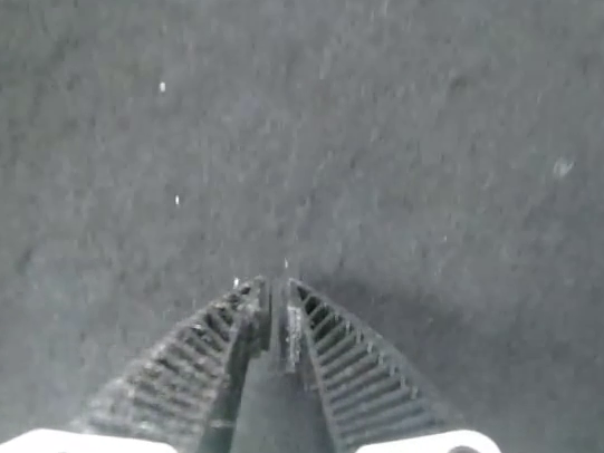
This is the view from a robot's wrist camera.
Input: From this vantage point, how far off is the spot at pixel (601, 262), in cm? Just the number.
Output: 13.6
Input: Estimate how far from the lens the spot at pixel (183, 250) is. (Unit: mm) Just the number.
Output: 135
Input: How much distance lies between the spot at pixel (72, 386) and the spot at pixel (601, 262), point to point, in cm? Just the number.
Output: 14.3
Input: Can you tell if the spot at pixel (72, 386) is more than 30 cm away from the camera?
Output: Nope.
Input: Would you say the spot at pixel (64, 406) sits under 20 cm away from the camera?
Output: Yep.
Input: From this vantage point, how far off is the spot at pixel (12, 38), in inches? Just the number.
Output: 5.4
